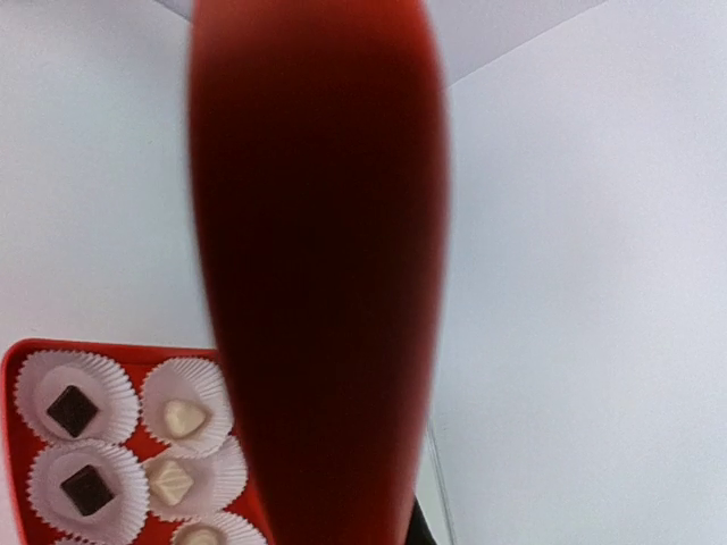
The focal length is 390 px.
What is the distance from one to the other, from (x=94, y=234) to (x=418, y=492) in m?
0.488

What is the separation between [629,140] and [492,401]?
0.474m

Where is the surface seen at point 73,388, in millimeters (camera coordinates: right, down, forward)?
(-181, 74, 198)

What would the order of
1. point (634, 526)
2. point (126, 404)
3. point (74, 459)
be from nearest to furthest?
point (74, 459) < point (126, 404) < point (634, 526)

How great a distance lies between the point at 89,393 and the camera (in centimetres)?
20.9

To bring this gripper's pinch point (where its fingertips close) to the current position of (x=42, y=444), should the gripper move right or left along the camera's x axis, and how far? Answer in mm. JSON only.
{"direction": "left", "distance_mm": 180}

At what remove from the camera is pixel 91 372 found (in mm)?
209

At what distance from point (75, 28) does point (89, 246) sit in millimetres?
279

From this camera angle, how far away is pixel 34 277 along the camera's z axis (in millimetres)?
213

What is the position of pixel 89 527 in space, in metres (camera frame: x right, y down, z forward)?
(-0.163, 0.156, 0.165)

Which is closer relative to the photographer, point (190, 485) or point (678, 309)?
point (190, 485)

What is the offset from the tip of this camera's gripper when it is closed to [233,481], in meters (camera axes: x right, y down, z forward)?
(-0.090, 0.103, 0.159)

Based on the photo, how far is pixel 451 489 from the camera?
547 mm

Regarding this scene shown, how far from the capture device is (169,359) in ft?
0.829

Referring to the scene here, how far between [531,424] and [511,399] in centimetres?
4.9

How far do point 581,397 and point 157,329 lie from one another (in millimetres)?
532

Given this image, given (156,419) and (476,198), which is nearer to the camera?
(156,419)

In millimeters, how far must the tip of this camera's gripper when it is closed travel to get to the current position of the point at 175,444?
199

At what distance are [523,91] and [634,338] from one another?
0.480 metres

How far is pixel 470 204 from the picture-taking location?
65.3 cm

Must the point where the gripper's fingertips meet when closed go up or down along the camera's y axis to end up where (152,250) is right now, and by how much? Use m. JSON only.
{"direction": "up", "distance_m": 0.072}

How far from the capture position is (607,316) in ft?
1.566

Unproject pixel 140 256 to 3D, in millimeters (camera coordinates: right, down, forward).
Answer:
(-183, -15, 298)

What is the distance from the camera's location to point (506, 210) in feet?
2.007

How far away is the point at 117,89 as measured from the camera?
13.14 inches

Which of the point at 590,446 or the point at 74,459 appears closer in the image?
the point at 74,459

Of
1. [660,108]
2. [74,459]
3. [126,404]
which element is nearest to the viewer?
[74,459]
